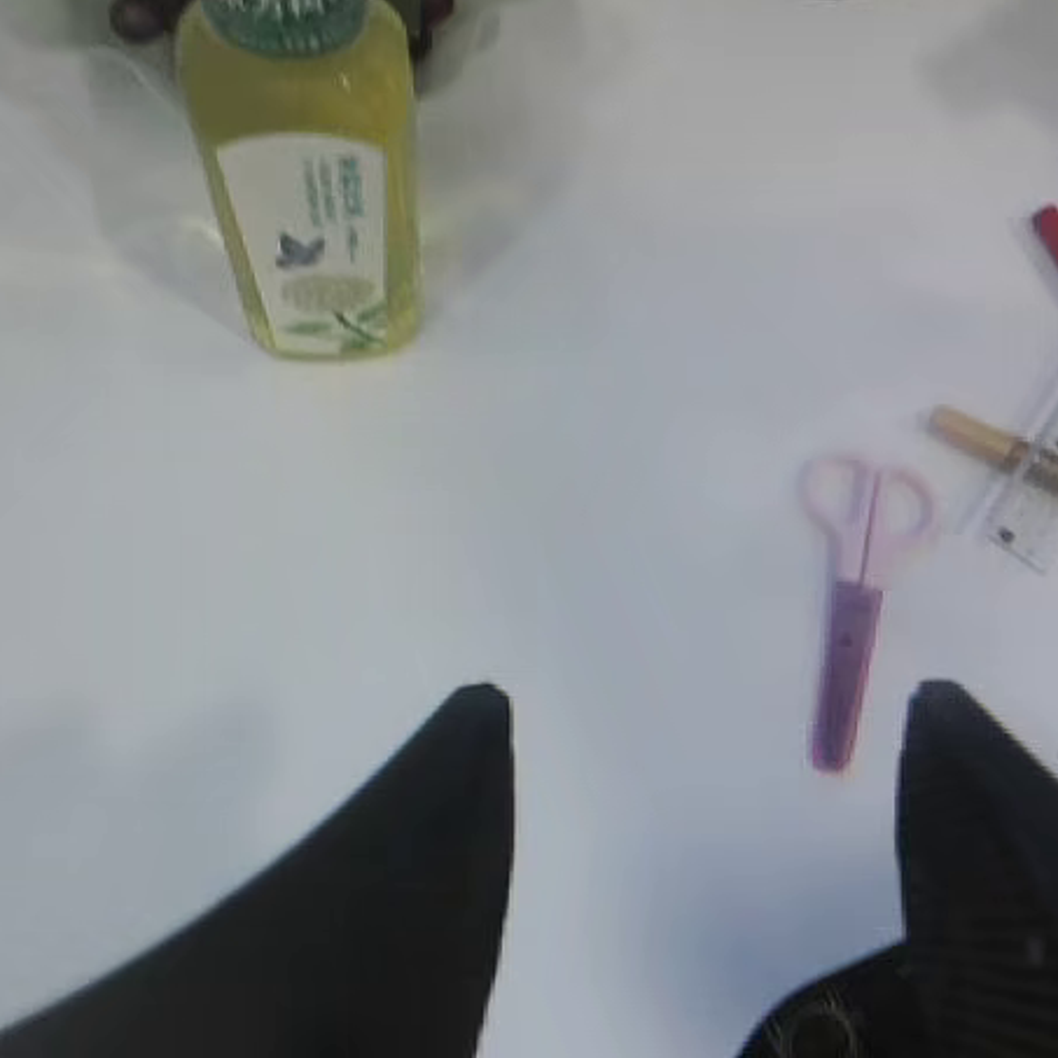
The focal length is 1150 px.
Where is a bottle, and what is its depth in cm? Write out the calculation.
Location: (295, 66)
Opposite edges: (202, 150), (412, 143)
Size in the image = √((412 - 202)² + (150 - 143)²) = 210 px
True size ≈ 5.6 cm
Distance from the camera = focal length · true size / size in the image = 1150 · 5.6 / 210 = 30.7 cm
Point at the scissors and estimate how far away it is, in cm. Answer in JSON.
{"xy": [876, 510], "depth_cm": 43.5}
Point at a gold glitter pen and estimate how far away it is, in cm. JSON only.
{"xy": [1056, 475], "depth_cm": 44.9}
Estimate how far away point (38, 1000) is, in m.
0.323
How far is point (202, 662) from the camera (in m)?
0.369
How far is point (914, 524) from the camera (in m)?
0.437
